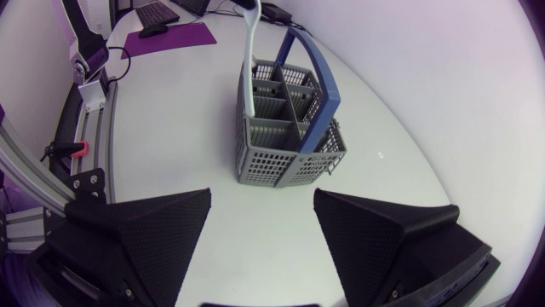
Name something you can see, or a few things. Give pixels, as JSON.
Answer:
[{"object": "utensil", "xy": [249, 66]}, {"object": "basket", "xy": [285, 145]}]

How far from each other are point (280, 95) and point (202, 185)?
8.45 inches

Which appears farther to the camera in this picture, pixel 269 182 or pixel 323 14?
pixel 323 14

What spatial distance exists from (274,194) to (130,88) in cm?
43.7

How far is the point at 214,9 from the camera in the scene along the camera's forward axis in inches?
34.52

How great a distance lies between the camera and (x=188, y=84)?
0.449m

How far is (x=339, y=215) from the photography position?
0.079m

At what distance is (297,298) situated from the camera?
228mm

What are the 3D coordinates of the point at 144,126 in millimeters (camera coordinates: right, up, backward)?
(-251, 36, -348)

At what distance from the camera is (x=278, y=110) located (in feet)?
1.090

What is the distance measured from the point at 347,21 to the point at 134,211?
0.957 metres

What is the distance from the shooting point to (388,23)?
528 millimetres

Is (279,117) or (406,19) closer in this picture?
(279,117)

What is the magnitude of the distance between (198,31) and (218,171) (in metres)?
0.622

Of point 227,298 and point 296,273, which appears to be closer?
point 227,298

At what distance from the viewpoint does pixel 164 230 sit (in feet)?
0.202

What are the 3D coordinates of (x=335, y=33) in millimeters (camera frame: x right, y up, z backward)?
(340, 525, -774)

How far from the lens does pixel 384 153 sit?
0.478 meters
